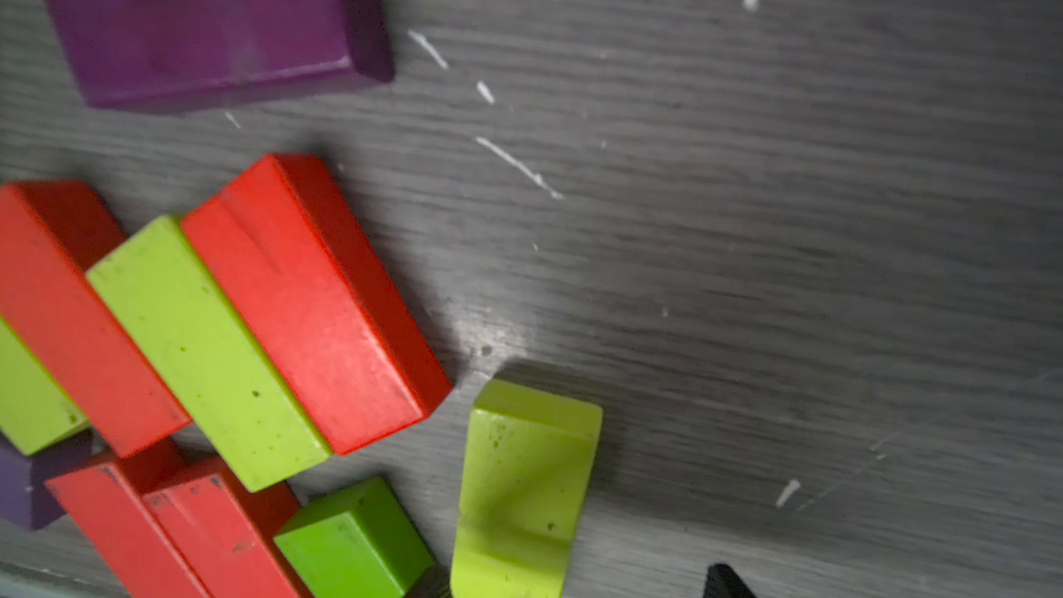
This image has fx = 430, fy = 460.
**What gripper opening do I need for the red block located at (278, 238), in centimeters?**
3 centimeters.

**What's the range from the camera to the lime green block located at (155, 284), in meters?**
0.09 meters.

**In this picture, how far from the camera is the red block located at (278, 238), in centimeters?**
9 centimeters.

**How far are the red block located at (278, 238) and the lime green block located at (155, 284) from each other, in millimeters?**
32 millimeters.

